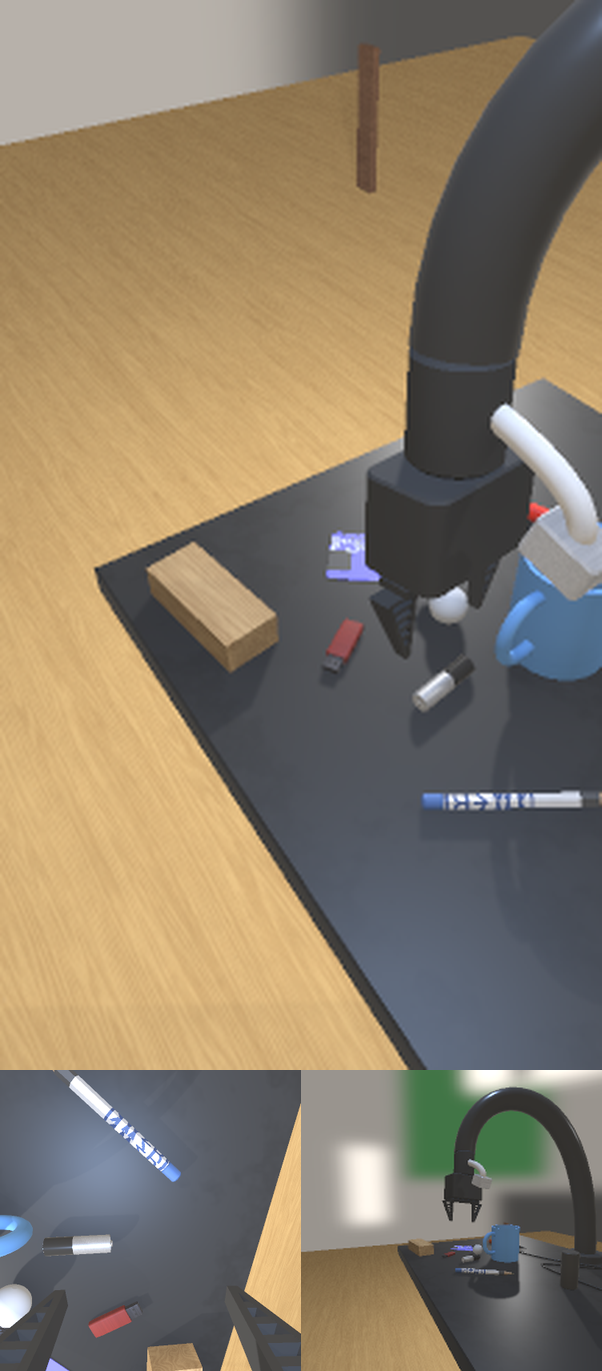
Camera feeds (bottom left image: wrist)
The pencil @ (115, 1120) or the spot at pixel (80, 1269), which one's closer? The pencil @ (115, 1120) is in front.
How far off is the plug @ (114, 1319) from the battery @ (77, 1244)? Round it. I'd say 3 inches.
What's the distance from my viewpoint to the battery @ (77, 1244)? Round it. Roughly 7 inches from the viewpoint.
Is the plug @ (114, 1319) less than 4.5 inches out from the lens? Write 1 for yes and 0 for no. 0
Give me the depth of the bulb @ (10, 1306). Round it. Close to 7 inches.
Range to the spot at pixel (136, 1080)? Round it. Around 7 inches.
